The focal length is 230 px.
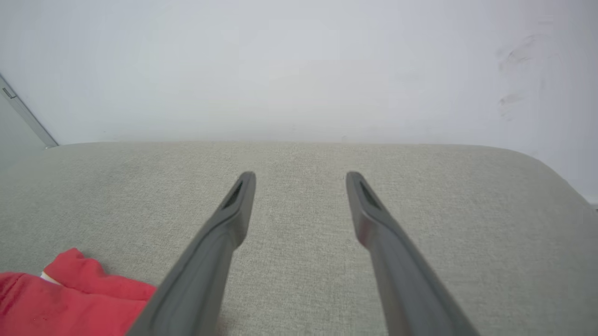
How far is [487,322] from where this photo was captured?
0.18 metres

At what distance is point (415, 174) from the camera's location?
32.7 centimetres

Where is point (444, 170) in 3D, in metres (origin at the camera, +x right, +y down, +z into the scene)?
(0.218, 0.008, 0.334)

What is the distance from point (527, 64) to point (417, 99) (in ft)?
0.68

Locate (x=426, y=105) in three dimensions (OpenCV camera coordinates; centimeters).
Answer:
(29.2, -13.4, 51.0)

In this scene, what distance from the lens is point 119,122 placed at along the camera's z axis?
0.70 meters

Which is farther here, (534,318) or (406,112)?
(406,112)

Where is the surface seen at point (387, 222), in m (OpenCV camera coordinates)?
(0.030, 0.019, 0.076)

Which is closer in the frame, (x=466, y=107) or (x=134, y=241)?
(x=134, y=241)

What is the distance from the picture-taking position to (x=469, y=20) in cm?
40.4

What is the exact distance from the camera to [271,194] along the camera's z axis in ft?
1.02

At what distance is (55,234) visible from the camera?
0.930 feet

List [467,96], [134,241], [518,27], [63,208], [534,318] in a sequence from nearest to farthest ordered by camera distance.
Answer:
[534,318], [134,241], [63,208], [518,27], [467,96]

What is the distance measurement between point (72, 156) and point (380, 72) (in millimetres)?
699

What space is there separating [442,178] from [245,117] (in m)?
0.47

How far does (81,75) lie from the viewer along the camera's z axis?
62.0 centimetres

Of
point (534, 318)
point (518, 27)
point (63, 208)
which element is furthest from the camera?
point (518, 27)

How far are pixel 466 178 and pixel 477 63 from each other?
284 mm

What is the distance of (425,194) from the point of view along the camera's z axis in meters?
0.29

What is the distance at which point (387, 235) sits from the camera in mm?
72

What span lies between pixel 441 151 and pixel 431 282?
15.19 inches

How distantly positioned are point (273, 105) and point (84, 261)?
1.495 feet
